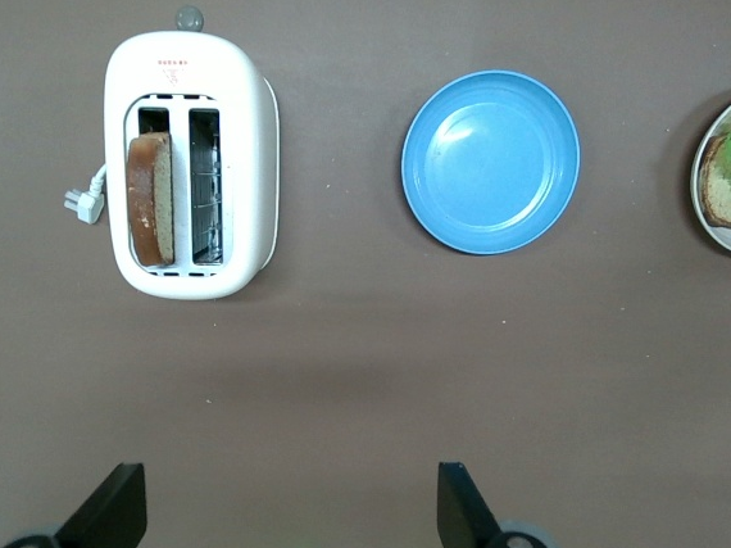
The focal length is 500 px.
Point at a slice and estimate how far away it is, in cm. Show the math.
Pixel: (148, 157)
Edge pixels: (147, 132), (152, 266)
Size in pixels = √((152 − 147)² + (266 − 132)²) = 134 px
True size ≈ 10.1 cm
Depth = focal length × true size / size in pixels = 500 × 10.1 / 134 = 37.7 cm
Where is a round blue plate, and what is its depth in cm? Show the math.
Pixel: (490, 167)
Edge pixels: (490, 71), (490, 253)
Size in pixels = 253 − 71 = 182 px
True size ≈ 19.8 cm
Depth = focal length × true size / size in pixels = 500 × 19.8 / 182 = 54.4 cm
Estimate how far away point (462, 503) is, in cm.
12.3
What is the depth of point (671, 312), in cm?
61.0
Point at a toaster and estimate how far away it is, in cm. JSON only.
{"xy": [182, 87], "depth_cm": 39.7}
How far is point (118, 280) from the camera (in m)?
0.594
